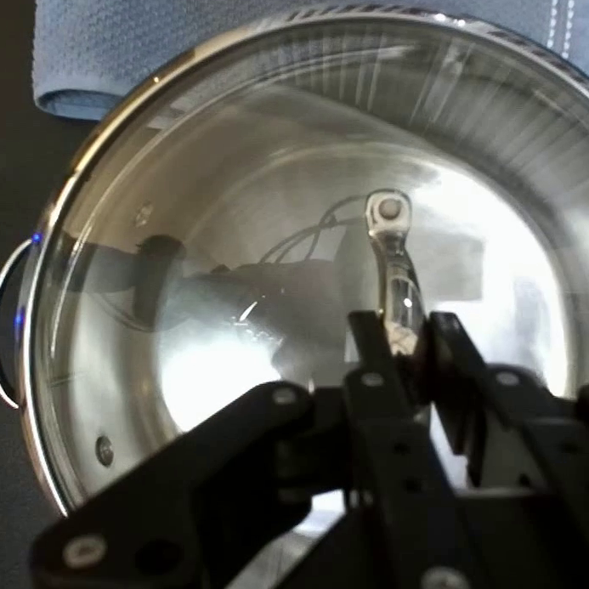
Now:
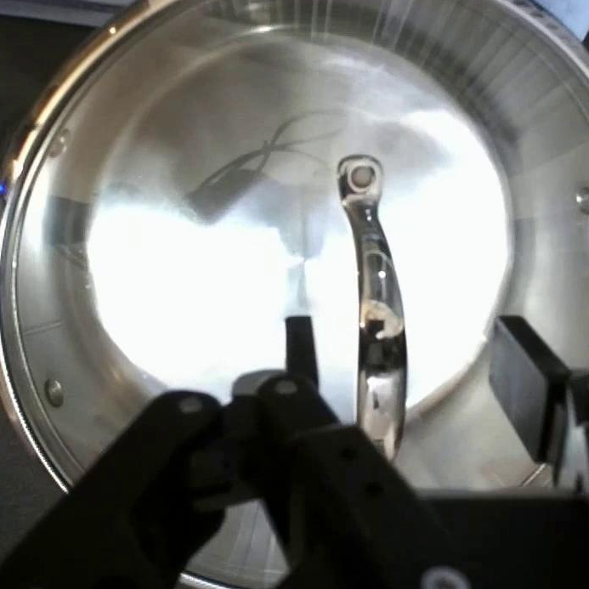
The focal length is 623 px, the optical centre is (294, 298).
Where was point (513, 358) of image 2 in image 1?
moved
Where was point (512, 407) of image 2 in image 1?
moved
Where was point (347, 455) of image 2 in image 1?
on the gripper
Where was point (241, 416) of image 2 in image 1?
on the gripper
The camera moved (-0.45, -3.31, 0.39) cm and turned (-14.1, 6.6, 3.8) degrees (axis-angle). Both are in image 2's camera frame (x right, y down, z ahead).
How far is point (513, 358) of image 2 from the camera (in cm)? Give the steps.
Same point in image 1: it moved, so can't triangulate
Depth ≈ 15.0 cm
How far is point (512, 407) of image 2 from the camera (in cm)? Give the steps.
Same point in image 1: it moved, so can't triangulate
Depth ≈ 15.3 cm
